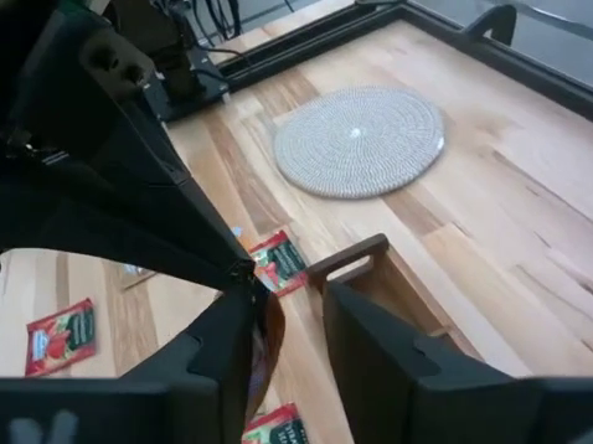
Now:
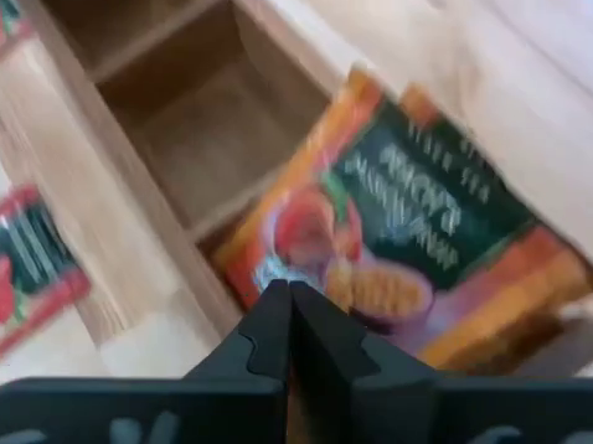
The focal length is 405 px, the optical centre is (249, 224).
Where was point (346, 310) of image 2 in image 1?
on the gripper
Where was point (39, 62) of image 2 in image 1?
[298, 314]
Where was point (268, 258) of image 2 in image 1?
out of view
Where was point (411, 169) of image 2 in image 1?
out of view
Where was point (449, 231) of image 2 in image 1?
out of view
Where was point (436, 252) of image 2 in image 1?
out of view
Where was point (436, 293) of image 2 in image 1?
out of view
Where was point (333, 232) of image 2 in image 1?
out of view
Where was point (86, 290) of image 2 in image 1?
out of view
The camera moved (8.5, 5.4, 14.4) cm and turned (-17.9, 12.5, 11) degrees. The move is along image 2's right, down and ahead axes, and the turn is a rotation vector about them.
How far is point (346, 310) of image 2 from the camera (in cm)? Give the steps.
Same point in image 1: it moves with the camera, so can't triangulate
Depth by eye ≈ 9.9 cm
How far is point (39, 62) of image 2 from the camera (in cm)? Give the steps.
Same point in image 1: (298, 314)
Lens distortion: small
Corrected for the turn = (298, 314) rotated by (17.9, -12.5, -11) degrees = (213, 184)
Parallax in x = 213 - 39 = 174 px
Pixels from centre = 213 - 249 = -36 px
Depth = (focal length * move right - pixels from centre * move ahead) / parallax = (405 * 8.5 - (-36) * 14.4) / 174 = (3442.5 - (-518.4)) / 174 = 3960.9 / 174 = 22.8 cm
